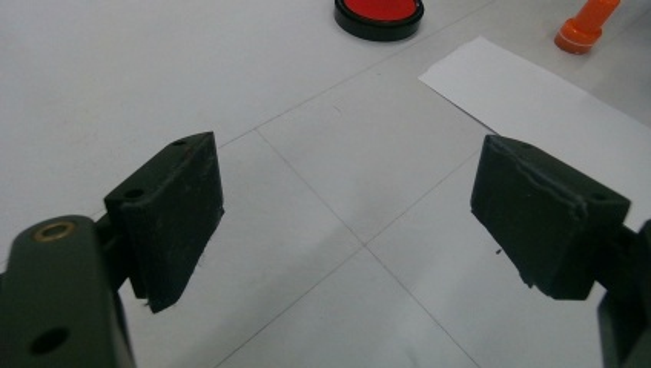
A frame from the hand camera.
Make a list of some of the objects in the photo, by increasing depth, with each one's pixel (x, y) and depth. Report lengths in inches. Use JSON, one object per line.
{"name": "white paper sheet", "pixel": [508, 94], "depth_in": 8.8}
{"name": "orange plastic flashlight", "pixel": [578, 34], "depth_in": 9.7}

